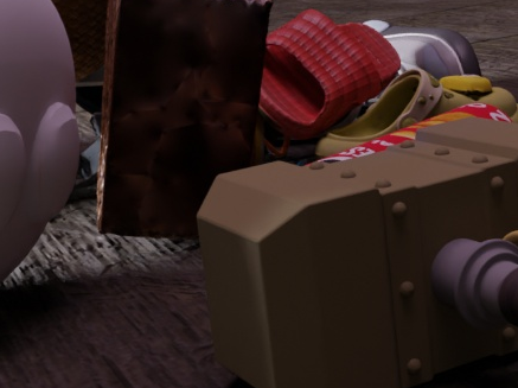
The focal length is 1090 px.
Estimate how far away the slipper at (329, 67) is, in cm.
98.8
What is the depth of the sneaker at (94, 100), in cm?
106.0
